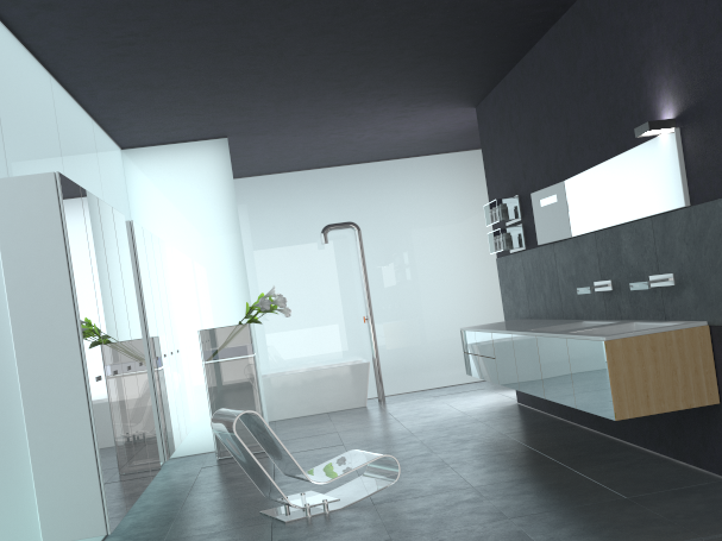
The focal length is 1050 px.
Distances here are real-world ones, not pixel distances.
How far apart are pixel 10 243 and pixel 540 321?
585 cm

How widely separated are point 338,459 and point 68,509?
103 inches

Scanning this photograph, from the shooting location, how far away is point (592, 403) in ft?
23.8

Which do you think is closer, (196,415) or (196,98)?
(196,98)

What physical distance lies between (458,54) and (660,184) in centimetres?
345

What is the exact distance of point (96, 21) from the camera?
7779 millimetres

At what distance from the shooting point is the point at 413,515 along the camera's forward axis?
737 cm

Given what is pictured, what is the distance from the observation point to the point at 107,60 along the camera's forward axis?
8856 millimetres

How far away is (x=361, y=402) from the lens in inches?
620

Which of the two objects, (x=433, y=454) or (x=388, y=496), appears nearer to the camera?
(x=388, y=496)

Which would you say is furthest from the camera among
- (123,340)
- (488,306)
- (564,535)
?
(488,306)

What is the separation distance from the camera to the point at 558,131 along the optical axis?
9.82 metres

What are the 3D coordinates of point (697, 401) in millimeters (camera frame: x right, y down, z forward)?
(2236, 869, 6833)

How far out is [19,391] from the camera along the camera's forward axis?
646 cm

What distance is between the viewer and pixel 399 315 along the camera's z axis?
17.0 m

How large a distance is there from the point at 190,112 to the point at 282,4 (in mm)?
3722

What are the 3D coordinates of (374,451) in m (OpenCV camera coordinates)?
(0.14, 1.87, 10.89)

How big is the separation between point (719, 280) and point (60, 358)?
412cm

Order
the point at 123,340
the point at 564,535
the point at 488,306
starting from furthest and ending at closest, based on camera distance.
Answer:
the point at 488,306, the point at 123,340, the point at 564,535

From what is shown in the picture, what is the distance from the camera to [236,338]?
40.1 ft

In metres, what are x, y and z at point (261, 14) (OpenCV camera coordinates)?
(-0.74, -1.92, 8.09)

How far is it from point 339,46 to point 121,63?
1.84 m

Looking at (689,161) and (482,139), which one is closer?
(689,161)
